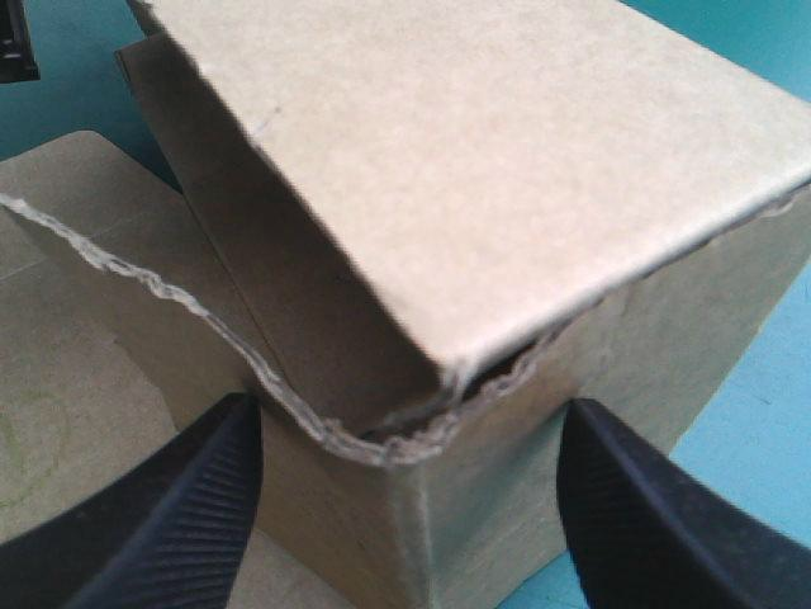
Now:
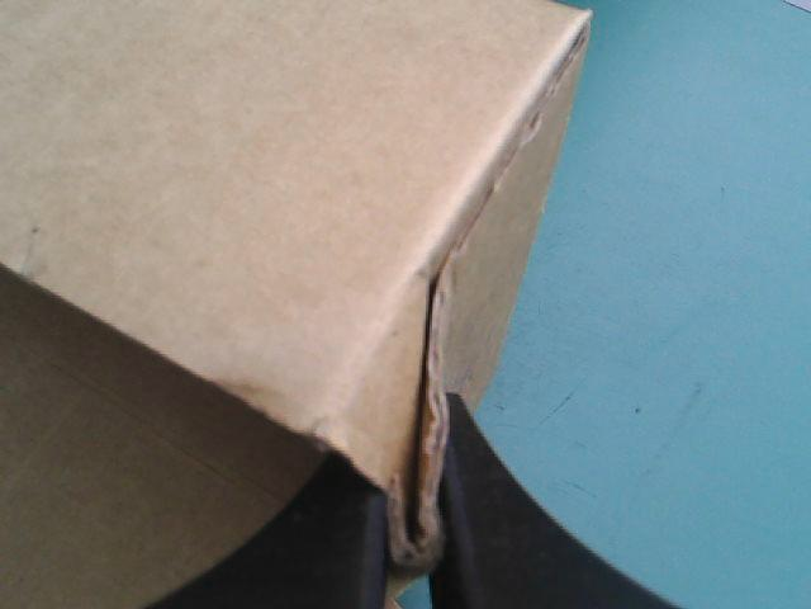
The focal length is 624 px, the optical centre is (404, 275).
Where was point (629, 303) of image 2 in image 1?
out of view
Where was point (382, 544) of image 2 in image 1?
on the gripper
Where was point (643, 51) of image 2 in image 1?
out of view
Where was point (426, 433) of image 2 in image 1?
on the gripper
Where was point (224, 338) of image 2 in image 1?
moved
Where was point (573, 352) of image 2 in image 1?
out of view
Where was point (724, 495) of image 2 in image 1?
out of view
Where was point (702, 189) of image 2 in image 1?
out of view
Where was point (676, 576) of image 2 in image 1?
out of view
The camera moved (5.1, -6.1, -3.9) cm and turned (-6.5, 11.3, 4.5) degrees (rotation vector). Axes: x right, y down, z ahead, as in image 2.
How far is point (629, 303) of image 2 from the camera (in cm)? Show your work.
Same point in image 1: out of view, so can't triangulate
Depth ≈ 37.9 cm
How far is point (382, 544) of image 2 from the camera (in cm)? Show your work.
Same point in image 1: it moves with the camera, so can't triangulate
Depth ≈ 7.5 cm
